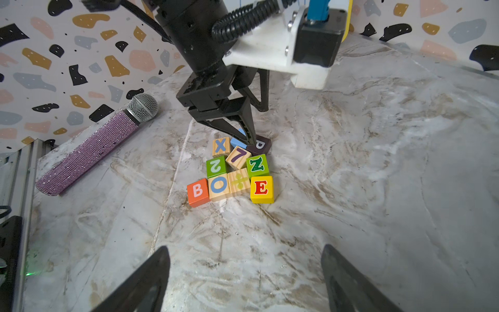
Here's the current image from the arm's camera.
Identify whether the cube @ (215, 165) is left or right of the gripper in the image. left
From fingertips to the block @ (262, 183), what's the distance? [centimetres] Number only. 13.3
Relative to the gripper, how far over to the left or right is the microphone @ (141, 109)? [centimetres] 20.7 to the left
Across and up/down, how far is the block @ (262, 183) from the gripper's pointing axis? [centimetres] 2.0 to the right, 4.4 down
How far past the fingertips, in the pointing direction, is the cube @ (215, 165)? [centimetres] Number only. 16.5
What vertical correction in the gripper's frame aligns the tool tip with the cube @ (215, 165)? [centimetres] 4.2 down
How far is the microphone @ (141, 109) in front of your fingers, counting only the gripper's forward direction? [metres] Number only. 0.277
